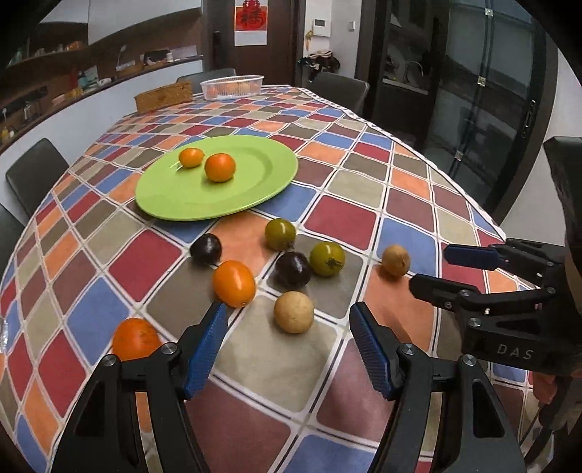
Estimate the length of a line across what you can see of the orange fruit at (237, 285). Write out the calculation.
Physical span ≈ 3.4 cm
Edges: (214, 270), (254, 297)
Span in the image = sqrt((254 - 214)^2 + (297 - 270)^2) = 48 px
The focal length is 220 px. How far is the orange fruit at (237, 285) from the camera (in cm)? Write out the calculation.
Distance from the camera = focal length * physical span / span in the image = 220 * 3.4 / 48 = 15.6 cm
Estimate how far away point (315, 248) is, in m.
0.176
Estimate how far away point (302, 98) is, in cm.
68.9
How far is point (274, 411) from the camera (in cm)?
11.3
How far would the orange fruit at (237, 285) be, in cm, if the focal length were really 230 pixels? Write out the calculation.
Distance from the camera = focal length * physical span / span in the image = 230 * 3.4 / 48 = 16.3 cm
